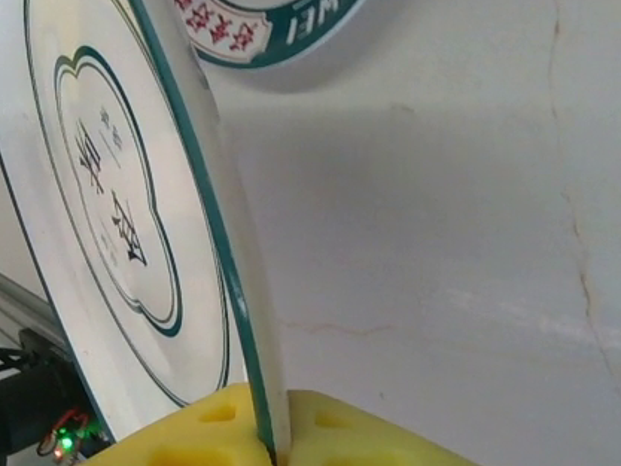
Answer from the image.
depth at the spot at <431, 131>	19.8 centimetres
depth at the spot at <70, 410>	48.7 centimetres
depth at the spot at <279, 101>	24.5 centimetres
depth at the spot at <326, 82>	22.4 centimetres
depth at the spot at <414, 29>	19.3 centimetres
